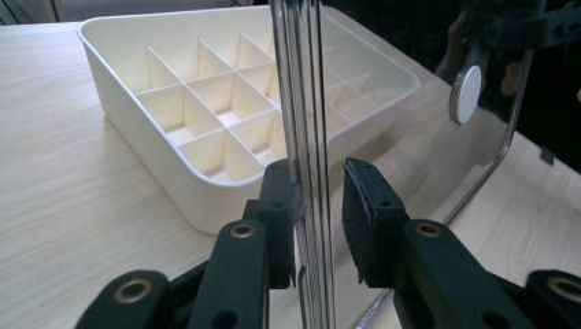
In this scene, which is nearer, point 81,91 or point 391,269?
point 391,269

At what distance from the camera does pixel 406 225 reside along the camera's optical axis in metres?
0.07

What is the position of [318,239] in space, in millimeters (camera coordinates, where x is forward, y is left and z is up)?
(92, -9, -23)

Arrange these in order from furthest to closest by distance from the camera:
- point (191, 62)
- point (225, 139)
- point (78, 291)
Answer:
1. point (191, 62)
2. point (225, 139)
3. point (78, 291)

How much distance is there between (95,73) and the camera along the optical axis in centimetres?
23.9

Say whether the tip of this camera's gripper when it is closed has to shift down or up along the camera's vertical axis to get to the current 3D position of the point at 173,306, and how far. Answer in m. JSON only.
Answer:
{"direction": "down", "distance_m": 0.022}

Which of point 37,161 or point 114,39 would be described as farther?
point 114,39

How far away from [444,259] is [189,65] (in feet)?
1.10

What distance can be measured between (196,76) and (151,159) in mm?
154

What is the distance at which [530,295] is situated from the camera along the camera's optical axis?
5.8 cm

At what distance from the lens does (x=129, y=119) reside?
0.22m

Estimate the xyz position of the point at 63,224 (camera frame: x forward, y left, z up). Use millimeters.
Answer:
(206, 158, -41)

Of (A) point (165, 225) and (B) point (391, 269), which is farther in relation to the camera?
(A) point (165, 225)

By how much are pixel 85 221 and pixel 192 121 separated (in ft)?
0.39

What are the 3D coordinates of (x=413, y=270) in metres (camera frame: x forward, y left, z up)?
(0.065, -0.027, -0.023)

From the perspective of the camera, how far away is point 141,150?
23.7 cm

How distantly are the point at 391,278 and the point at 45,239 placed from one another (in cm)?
22.3

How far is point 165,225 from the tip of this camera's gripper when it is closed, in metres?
0.16

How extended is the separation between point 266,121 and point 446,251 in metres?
0.23

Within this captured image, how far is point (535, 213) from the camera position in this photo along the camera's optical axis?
0.38 meters

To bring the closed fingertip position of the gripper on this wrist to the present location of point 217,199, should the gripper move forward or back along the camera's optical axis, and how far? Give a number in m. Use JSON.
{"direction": "forward", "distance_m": 0.076}

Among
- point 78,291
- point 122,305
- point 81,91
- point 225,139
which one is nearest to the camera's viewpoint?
point 122,305

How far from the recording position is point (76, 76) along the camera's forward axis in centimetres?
29.9

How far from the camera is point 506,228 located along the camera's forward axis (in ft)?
1.12

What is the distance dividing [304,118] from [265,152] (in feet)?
0.74

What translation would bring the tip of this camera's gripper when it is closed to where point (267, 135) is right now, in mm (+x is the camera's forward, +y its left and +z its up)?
(188, 33, 38)

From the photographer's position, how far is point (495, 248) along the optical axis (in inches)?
12.41
